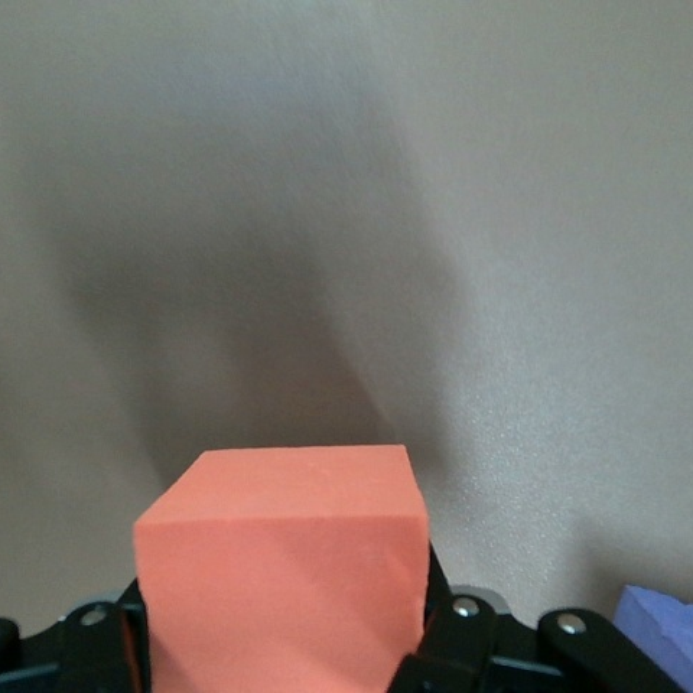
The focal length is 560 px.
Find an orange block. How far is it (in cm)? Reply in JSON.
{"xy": [282, 556], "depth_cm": 11.1}
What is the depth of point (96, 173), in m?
0.187
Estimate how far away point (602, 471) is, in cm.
18.0
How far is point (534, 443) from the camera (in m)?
0.181
